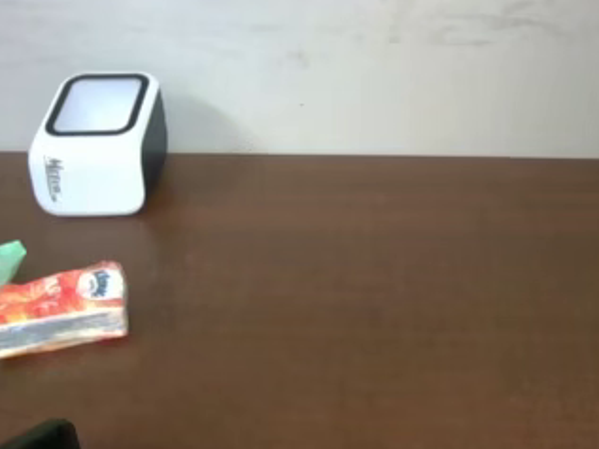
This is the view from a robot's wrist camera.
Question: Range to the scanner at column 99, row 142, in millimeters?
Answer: 518 millimeters

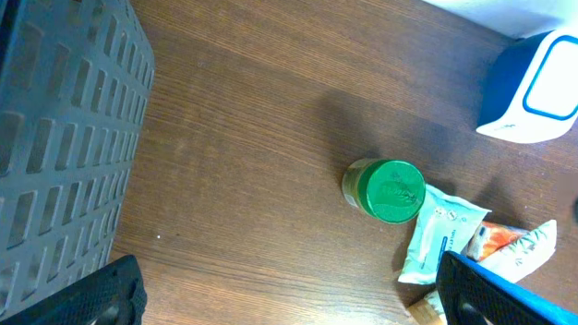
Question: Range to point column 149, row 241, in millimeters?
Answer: 355 millimeters

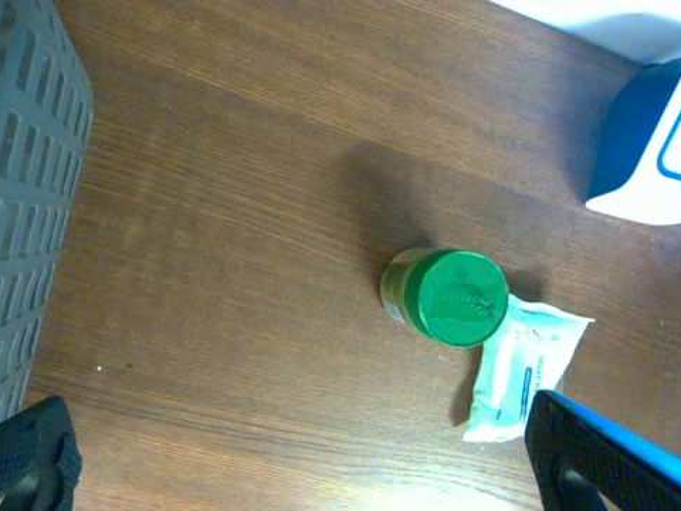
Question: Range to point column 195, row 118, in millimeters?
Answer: 356 millimeters

